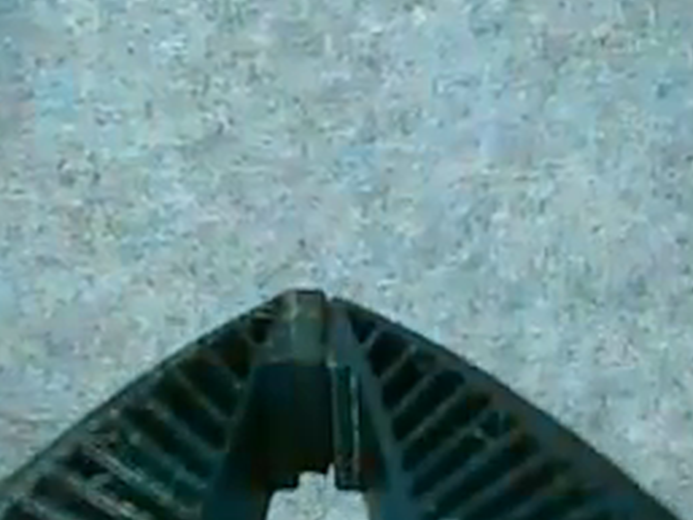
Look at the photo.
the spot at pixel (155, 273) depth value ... 241 mm
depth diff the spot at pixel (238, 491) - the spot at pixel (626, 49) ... -114 mm
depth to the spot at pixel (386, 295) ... 237 mm
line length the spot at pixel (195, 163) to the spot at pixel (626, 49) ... 85 mm
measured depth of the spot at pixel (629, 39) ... 224 mm
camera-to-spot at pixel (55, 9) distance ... 235 mm
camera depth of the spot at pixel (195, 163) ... 237 mm
